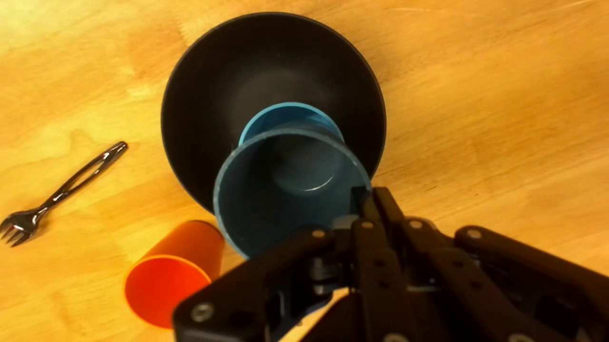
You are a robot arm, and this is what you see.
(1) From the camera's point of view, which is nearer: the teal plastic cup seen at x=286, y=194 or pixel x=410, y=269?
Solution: Pixel x=410, y=269.
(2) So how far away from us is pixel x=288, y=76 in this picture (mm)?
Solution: Around 312 millimetres.
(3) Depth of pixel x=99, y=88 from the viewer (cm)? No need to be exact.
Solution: Around 32 centimetres.
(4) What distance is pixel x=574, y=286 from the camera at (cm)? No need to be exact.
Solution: Around 9 centimetres.
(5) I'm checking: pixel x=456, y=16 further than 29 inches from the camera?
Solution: No.
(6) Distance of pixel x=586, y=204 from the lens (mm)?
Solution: Around 360 millimetres.
